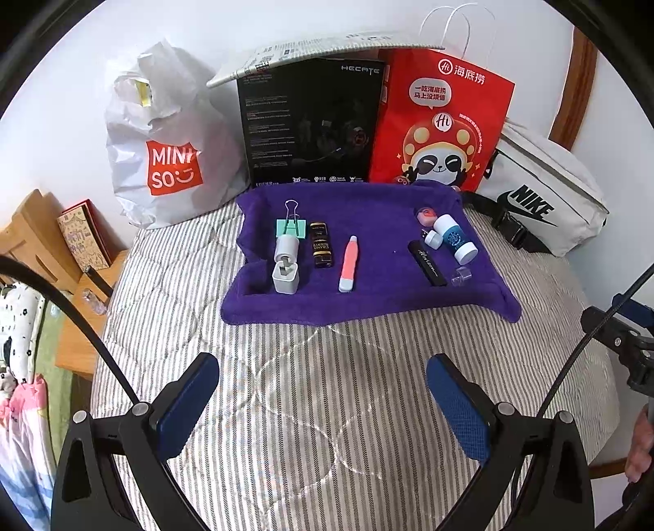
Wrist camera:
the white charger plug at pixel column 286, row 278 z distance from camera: 28 centimeters.
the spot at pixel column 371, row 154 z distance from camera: 38 centimeters.
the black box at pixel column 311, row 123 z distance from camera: 32 centimeters.
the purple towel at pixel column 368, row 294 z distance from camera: 26 centimeters.
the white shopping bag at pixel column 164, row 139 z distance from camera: 22 centimeters.
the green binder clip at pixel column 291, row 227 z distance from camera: 34 centimeters.
